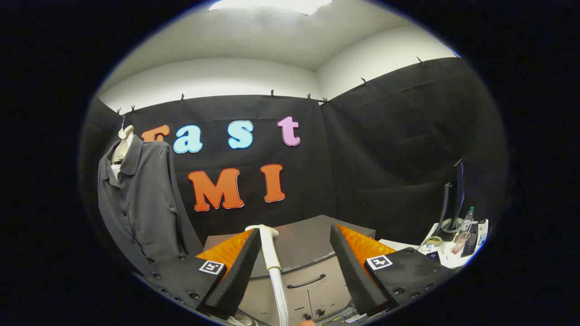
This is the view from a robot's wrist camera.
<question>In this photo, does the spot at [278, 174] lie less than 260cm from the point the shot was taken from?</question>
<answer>yes</answer>
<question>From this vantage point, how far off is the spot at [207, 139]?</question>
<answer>93.1cm</answer>
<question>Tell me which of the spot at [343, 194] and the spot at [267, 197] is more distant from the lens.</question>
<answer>the spot at [343, 194]</answer>
